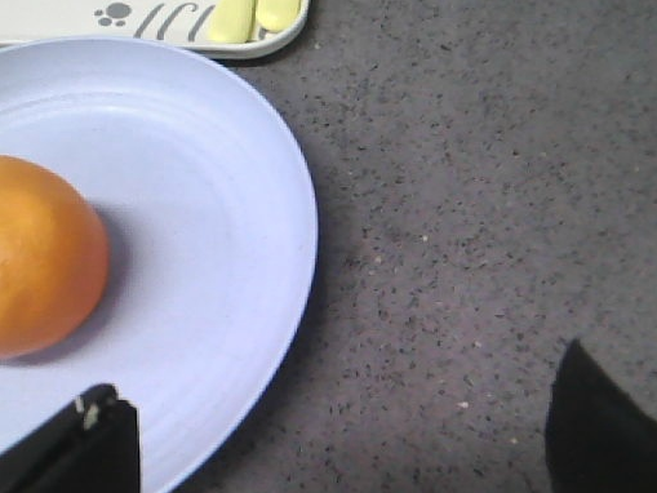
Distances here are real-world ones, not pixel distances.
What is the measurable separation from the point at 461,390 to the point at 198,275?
11.5 cm

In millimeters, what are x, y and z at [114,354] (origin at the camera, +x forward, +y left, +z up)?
(250, 84, -42)

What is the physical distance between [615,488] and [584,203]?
0.665ft

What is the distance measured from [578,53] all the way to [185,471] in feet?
0.874

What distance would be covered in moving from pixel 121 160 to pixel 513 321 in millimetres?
187

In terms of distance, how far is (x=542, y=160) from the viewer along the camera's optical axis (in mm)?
288

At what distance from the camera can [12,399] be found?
0.243m

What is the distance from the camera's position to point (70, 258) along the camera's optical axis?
0.224m

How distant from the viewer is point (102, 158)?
0.972 ft

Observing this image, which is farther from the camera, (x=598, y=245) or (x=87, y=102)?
(x=87, y=102)

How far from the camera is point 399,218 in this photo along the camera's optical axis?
0.276m

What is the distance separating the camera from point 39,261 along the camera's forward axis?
0.703 feet

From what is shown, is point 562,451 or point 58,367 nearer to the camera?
point 562,451

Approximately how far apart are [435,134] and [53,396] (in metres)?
0.198

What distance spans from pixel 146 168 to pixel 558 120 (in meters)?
0.192

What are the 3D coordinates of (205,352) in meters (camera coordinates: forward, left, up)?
(0.245, 0.047, -0.041)

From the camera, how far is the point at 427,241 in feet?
0.884

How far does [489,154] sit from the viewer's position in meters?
0.291

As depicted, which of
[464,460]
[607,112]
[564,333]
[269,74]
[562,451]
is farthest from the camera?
[269,74]

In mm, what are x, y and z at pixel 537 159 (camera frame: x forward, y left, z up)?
(288, -94, 39)

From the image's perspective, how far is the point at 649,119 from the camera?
29.6 cm

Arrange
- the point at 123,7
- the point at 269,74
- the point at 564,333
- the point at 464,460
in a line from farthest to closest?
the point at 123,7 > the point at 269,74 > the point at 564,333 > the point at 464,460
